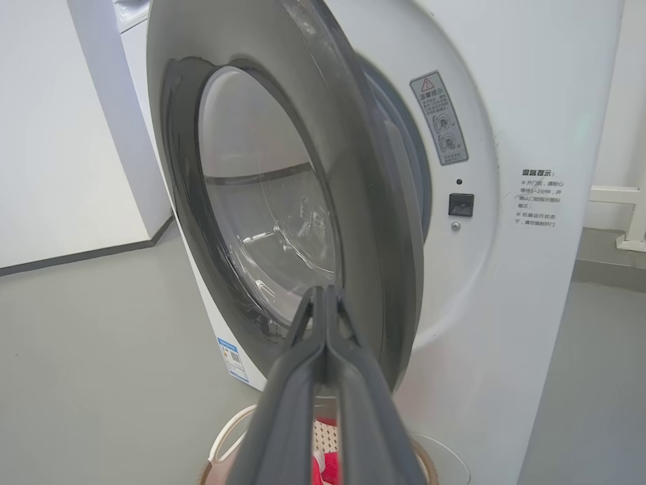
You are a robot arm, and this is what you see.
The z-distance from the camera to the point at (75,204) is 55.7 inches.
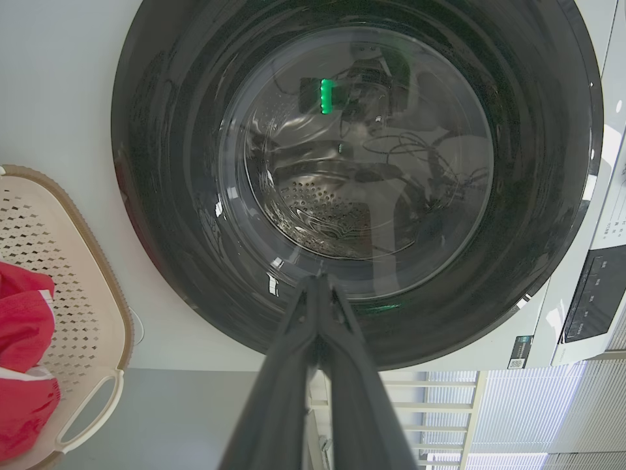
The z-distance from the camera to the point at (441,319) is 13.9 inches.
